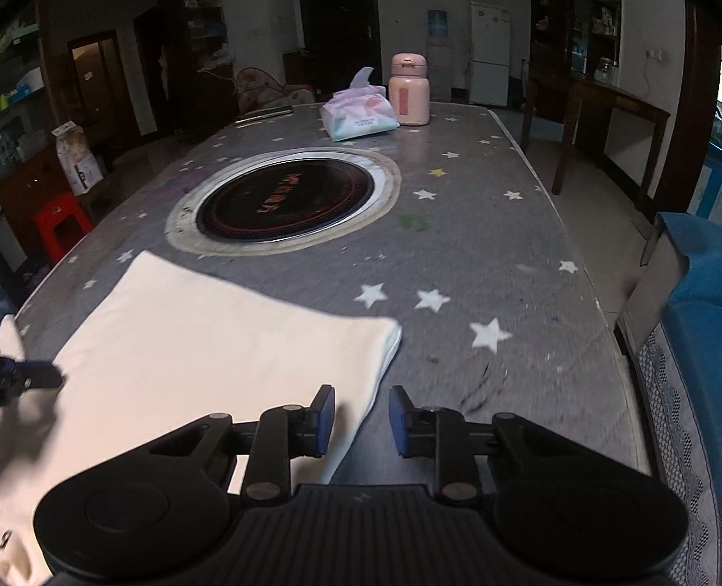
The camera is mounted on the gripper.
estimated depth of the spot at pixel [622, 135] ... 171 centimeters
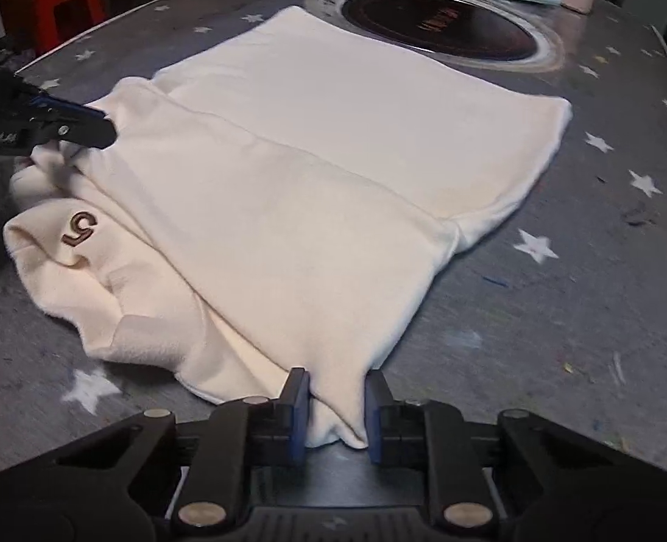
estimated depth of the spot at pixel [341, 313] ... 18 centimeters
